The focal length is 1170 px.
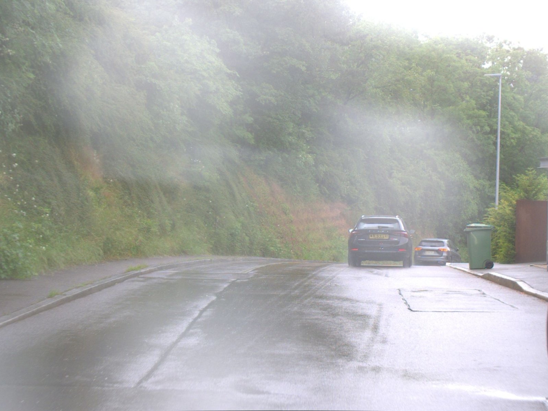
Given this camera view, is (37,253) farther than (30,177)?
No

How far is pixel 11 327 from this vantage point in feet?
41.8

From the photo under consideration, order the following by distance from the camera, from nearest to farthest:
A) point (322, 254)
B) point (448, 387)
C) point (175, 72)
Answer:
point (448, 387) → point (175, 72) → point (322, 254)

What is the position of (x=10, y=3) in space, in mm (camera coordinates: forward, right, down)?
(20947, -4704, -3582)

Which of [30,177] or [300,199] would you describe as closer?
[30,177]

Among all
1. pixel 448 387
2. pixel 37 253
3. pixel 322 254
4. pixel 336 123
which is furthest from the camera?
pixel 336 123

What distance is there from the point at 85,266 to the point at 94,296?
256 inches

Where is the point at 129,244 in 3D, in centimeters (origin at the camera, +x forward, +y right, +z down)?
(2854, -350, 94)

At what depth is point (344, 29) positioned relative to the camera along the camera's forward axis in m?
57.8

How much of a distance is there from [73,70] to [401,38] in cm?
5069

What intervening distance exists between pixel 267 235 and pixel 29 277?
107 ft

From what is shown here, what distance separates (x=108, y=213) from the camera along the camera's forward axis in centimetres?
2852

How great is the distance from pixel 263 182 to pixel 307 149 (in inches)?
278

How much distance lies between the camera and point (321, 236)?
63.0 m

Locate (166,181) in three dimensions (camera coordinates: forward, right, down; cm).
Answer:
(3653, -335, -73)

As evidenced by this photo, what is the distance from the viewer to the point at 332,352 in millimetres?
11516

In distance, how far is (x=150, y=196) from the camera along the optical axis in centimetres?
3510

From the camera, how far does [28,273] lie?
19127 millimetres

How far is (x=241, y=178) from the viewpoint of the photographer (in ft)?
171

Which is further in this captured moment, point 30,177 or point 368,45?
point 368,45

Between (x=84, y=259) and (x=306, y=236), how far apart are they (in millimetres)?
36170

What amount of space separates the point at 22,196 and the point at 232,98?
83.9 feet

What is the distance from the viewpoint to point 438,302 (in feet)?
58.5
